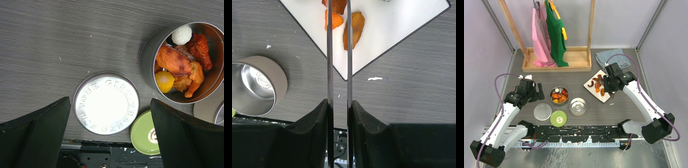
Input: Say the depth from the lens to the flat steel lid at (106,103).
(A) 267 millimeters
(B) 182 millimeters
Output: A
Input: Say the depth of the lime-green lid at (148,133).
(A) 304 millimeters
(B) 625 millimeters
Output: A
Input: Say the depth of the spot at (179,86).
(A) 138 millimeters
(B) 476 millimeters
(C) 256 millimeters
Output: C
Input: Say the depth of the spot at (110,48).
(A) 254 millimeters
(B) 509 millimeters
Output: A
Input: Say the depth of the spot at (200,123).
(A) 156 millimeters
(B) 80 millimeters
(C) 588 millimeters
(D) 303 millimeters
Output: B
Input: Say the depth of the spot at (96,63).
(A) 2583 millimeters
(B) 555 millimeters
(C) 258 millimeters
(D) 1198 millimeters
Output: C
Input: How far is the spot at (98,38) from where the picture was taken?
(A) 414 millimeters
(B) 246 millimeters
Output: B
